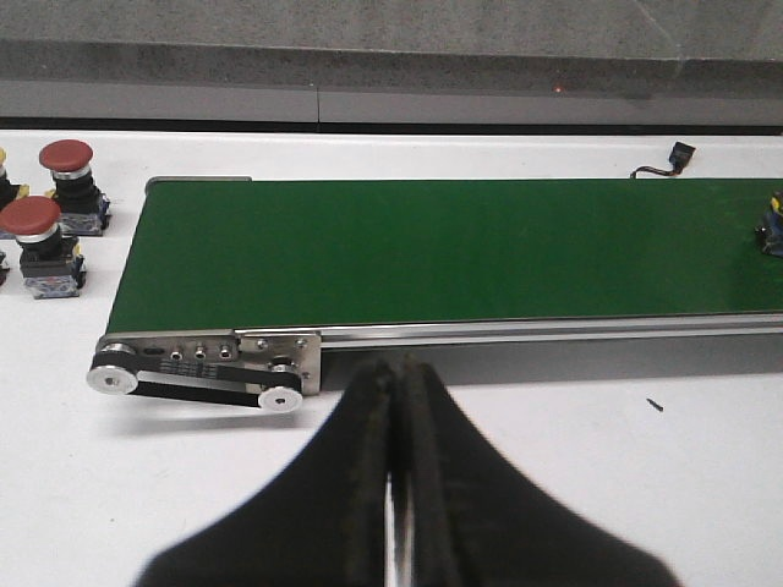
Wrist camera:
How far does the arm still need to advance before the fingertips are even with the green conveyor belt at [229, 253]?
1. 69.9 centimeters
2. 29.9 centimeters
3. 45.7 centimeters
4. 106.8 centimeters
2
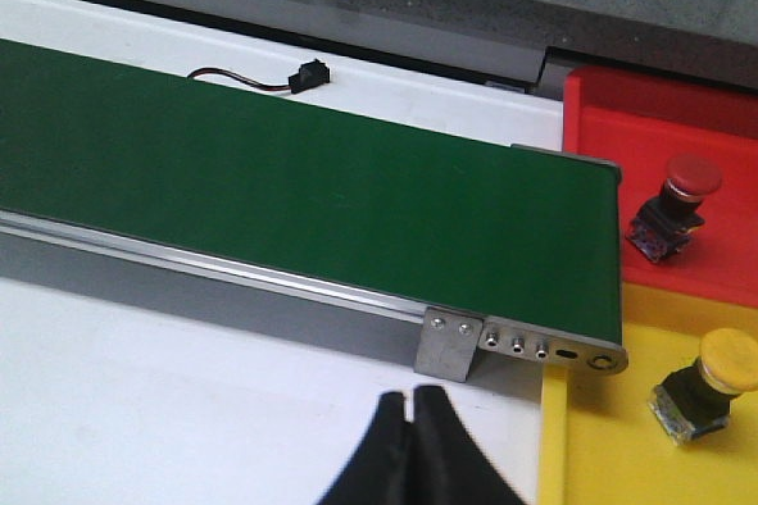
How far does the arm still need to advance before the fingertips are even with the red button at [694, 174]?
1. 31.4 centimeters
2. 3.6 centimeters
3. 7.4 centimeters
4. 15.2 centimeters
1
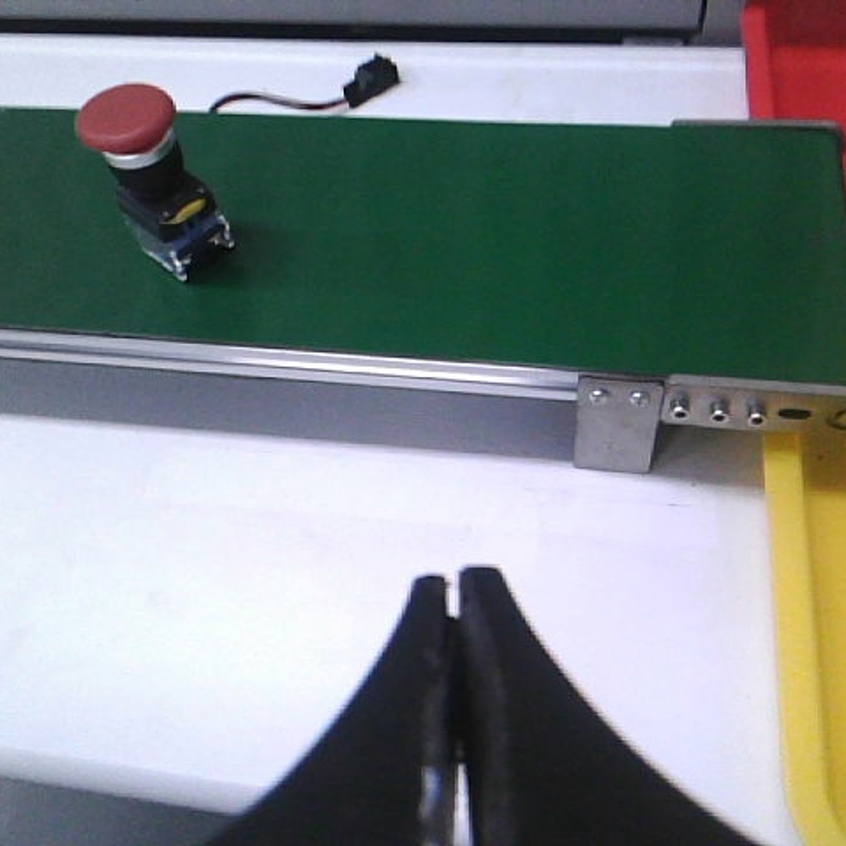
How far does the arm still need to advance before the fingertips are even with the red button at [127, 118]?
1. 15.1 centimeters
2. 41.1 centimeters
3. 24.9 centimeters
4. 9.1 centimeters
3
